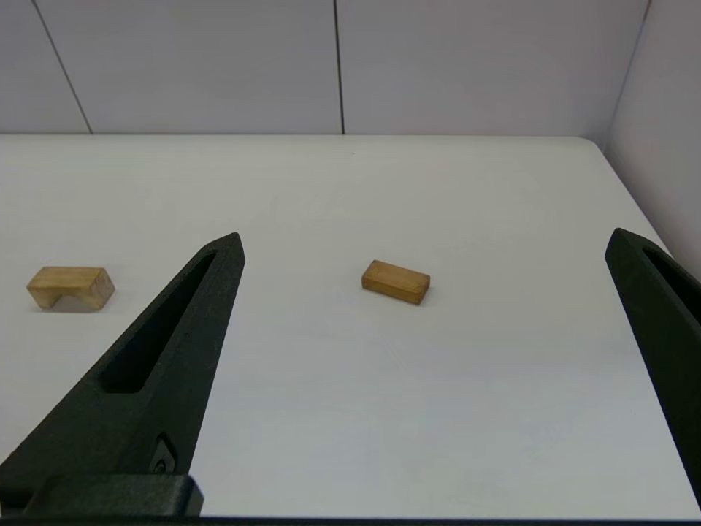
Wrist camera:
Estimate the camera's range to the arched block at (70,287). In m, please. 0.432 m or so.
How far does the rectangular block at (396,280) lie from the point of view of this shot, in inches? About 17.2 in from the camera.
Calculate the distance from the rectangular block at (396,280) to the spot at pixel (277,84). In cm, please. That's roughly 37.7 cm.
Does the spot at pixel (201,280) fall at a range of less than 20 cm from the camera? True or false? true
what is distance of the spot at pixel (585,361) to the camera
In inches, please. The depth is 14.4 in.
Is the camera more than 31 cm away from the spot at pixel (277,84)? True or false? true
